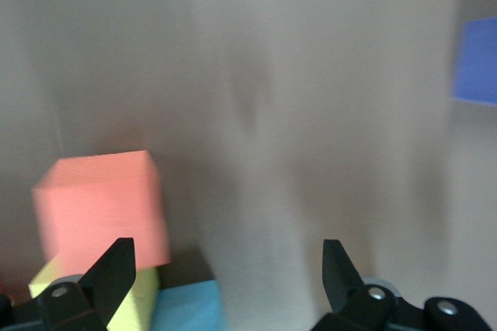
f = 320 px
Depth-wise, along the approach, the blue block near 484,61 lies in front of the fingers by 0.076 m.
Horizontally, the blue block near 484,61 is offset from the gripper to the right.
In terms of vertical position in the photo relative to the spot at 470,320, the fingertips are further up.
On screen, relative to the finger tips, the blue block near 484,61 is higher.
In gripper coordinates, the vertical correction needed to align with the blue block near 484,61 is 0.111 m up.
